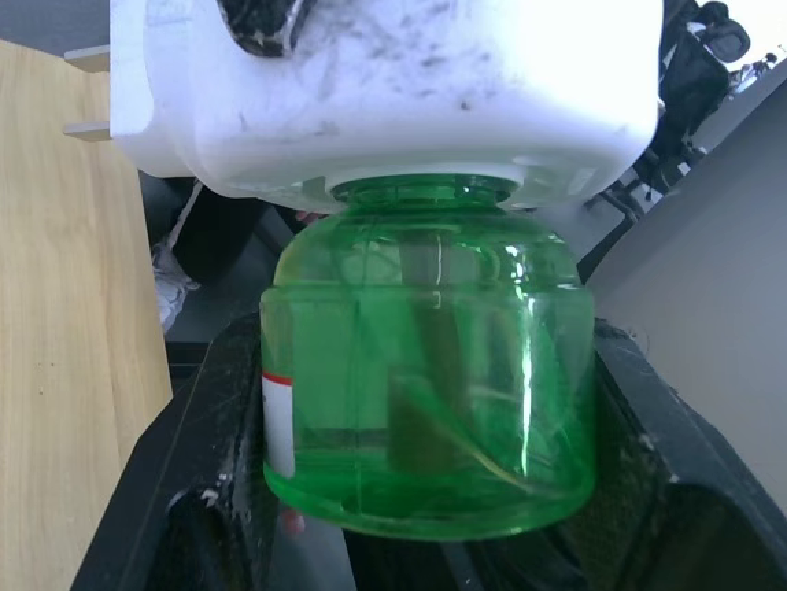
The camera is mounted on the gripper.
### Does the green translucent liquid bottle fit in 5.4 cm of space side to side?
yes

